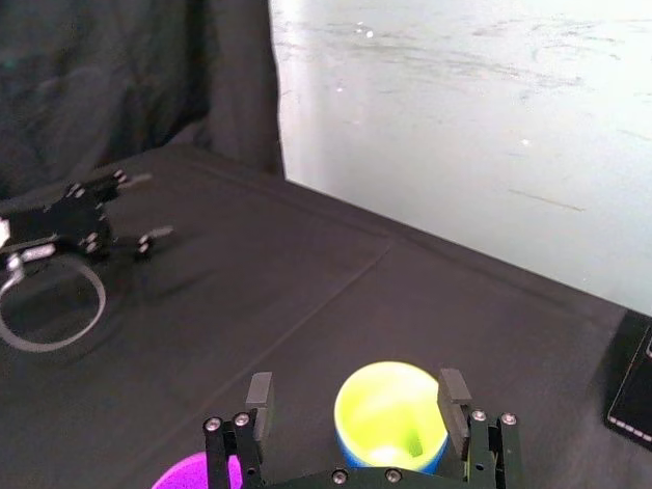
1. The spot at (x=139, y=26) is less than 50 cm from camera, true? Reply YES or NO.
NO
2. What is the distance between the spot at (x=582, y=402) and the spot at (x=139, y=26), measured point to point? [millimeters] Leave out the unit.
849
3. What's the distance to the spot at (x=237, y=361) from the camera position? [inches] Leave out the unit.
15.1
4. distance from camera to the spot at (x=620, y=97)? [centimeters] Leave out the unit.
54.3
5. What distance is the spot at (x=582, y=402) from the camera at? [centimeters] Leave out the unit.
32.3
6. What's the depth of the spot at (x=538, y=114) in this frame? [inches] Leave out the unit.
24.6
